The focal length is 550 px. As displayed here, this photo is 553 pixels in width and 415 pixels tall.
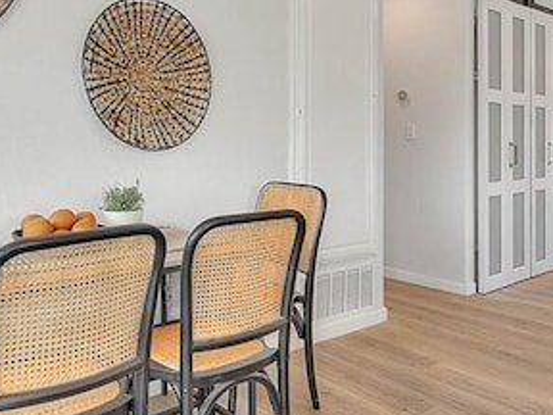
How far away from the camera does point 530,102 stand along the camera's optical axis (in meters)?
4.99

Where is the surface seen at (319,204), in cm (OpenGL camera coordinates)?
(17, 2, -241)

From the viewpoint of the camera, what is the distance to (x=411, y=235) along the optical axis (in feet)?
15.9

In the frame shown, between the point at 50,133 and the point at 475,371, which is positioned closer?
the point at 50,133

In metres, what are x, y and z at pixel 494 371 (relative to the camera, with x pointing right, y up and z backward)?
(1.06, -0.81, -3.07)

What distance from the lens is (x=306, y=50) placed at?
3070 millimetres

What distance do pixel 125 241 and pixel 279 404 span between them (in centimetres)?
84

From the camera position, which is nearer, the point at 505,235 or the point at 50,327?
the point at 50,327

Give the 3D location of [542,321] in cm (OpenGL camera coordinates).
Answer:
(167, -72, -395)

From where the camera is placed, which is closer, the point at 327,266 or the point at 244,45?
the point at 244,45

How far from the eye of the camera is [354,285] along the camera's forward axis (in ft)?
11.6

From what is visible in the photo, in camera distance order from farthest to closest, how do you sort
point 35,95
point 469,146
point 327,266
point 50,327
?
point 469,146, point 327,266, point 35,95, point 50,327

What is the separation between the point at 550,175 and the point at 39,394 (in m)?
5.14

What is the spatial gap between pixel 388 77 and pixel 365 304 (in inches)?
83.1

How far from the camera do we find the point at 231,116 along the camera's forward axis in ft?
8.98

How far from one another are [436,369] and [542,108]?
3.08 meters

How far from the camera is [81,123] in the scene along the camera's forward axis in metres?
2.16

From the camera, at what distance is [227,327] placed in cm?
164

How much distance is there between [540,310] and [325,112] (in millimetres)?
2188

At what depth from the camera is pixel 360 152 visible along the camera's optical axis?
11.4 feet

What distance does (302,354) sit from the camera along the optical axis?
10.4ft

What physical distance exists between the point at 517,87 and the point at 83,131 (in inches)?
152

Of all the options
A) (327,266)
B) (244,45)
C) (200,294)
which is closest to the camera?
(200,294)
